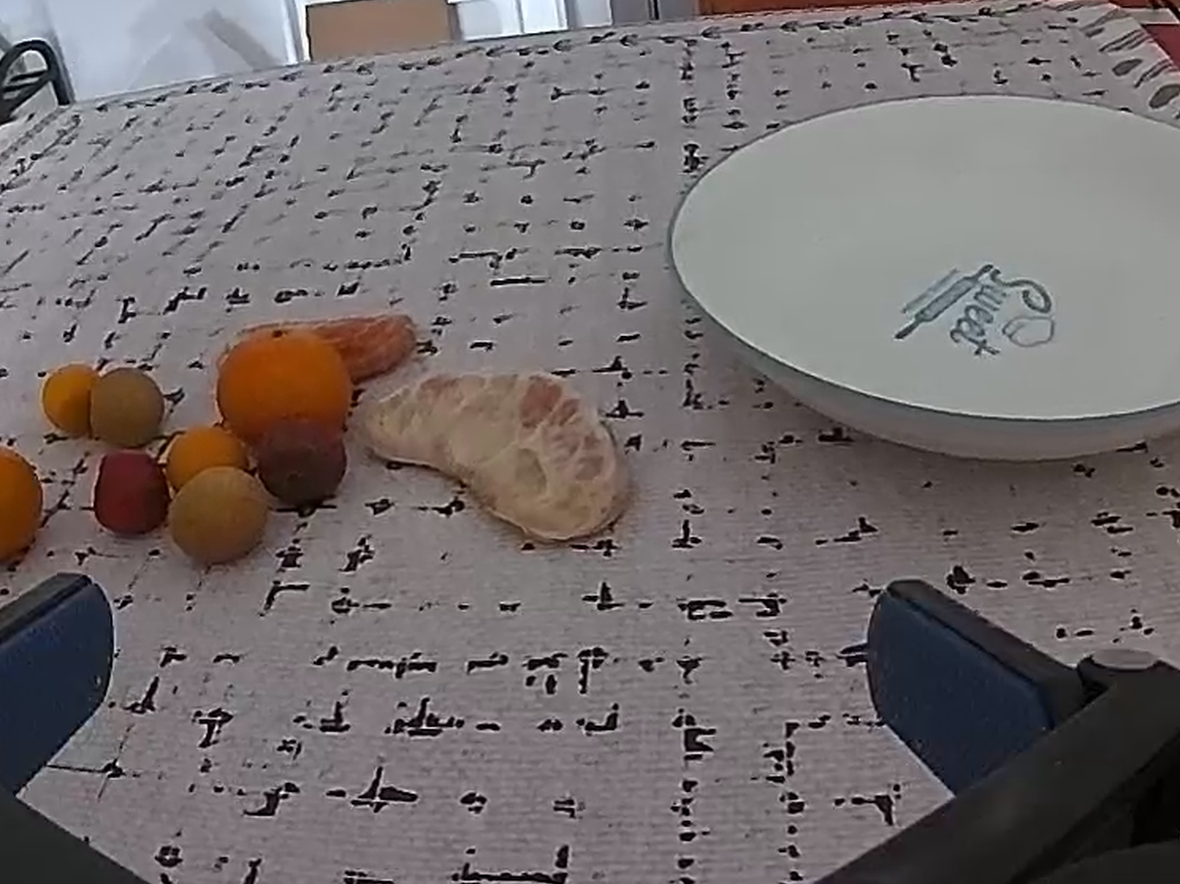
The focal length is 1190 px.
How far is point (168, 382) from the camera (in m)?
0.409
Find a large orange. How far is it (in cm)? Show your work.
Location: (277, 376)
Edge pixels: (217, 393), (349, 372)
Span in the image = √((349 − 217)² + (393 − 372)²) = 134 px
Actual span ≈ 4.1 cm
Depth = focal length × actual span / span in the image = 1190 × 4.1 / 134 = 36.4 cm
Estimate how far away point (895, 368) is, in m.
0.336
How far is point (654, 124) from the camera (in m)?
0.531
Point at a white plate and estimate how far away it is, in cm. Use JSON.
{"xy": [973, 276], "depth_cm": 36.9}
